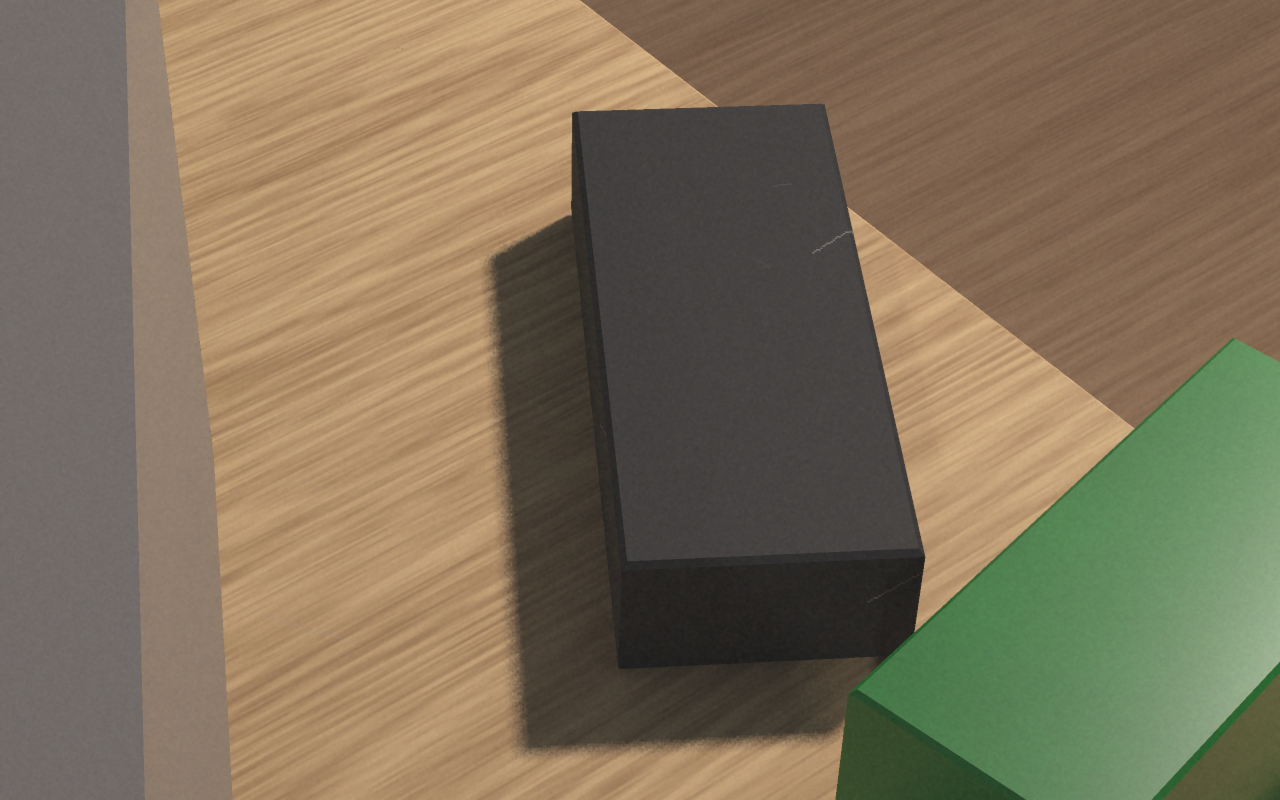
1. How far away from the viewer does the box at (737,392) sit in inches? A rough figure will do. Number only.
14
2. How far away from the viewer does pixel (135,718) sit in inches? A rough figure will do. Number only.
7
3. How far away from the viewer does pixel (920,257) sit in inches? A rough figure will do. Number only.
67
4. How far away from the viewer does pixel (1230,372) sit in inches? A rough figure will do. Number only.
13
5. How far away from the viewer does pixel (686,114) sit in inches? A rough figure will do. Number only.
15
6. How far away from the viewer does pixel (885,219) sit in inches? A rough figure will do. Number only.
68
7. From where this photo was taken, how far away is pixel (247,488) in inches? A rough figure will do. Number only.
14
